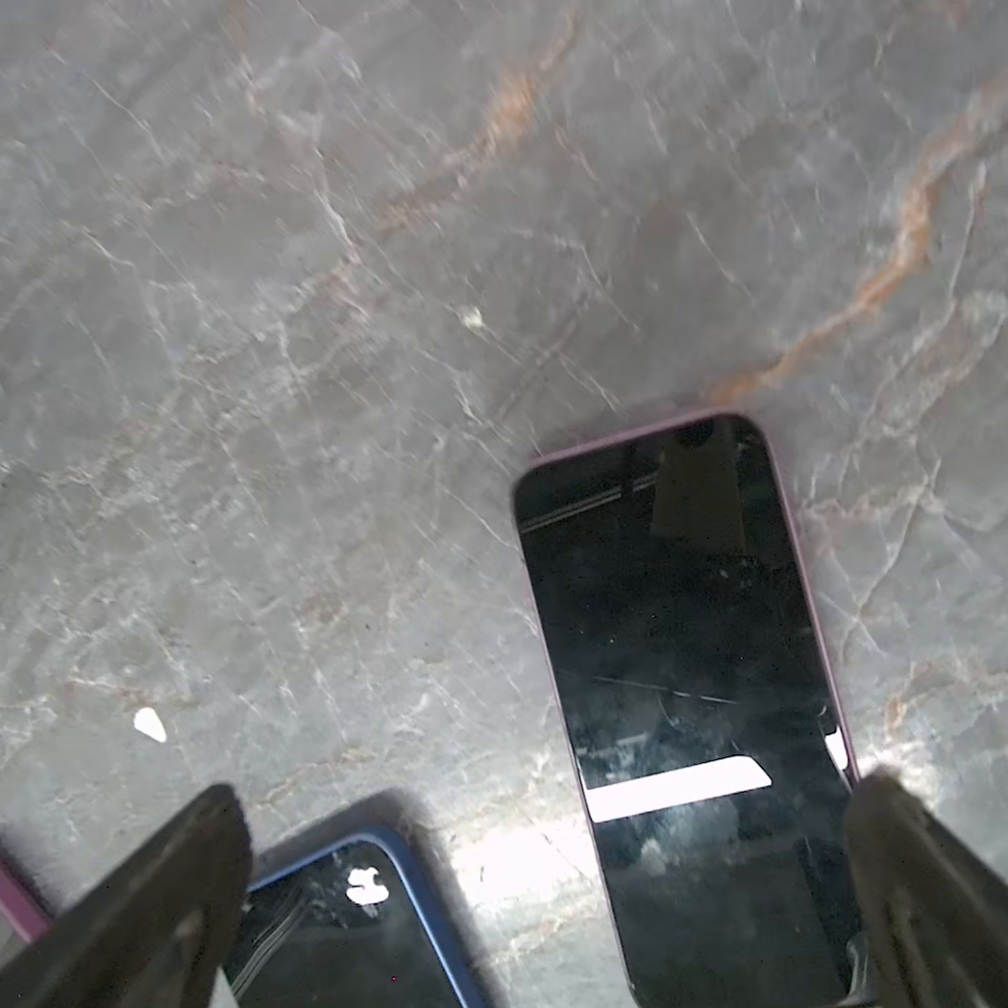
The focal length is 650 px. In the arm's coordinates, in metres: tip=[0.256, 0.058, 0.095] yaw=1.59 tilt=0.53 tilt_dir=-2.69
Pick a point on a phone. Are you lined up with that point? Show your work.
Phone: at (658, 544)
Spot straight below the gripper: (613, 654)
Offset right in the image ≈ 0.013 m
Offset up in the image ≈ 0.028 m
Image right, in the arm's axes = (cos(yaw), sin(yaw)) = (cos(1.59), sin(1.59)) = (-0.019, 1.000)
Image up, in the arm's axes = (-sin(yaw), cos(yaw)) = (-1.000, -0.019)
Move = offset right × image right + offset up × image up = 0.013 × (-0.019, 1.000) + 0.028 × (-1.000, -0.019) = (-0.028, 0.012) m
Target = tip + move = (0.256, 0.058) + (-0.028, 0.012) = (0.228, 0.070) m
Distance to move = √((-0.028)² + 0.012²) = 0.030 m
Lined up (within 0.02 m)? 0.030 ≥ 0.02, so no
